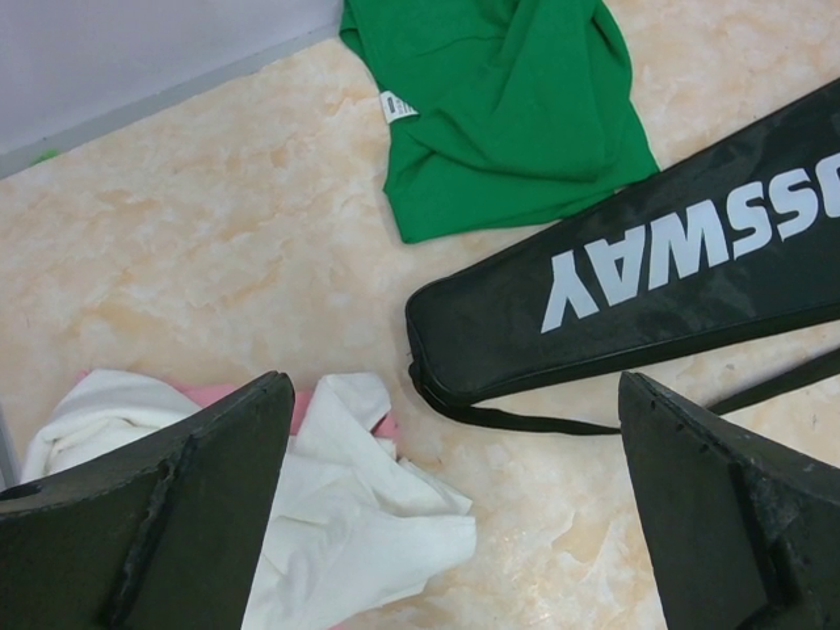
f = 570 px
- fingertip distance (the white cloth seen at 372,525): 22.8 centimetres
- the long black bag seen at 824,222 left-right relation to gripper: right
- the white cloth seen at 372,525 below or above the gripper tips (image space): below
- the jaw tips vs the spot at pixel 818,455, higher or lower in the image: higher
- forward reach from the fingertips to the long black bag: 25.0 centimetres
